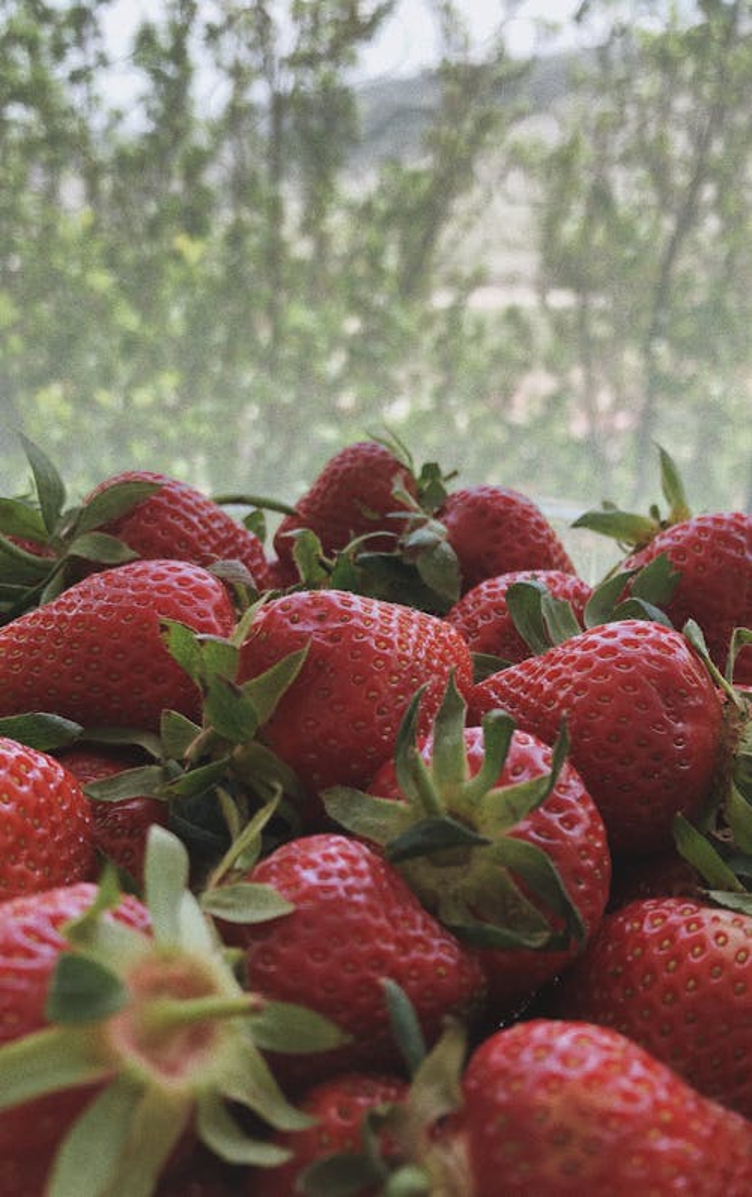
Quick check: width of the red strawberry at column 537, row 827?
About 3.2 centimeters
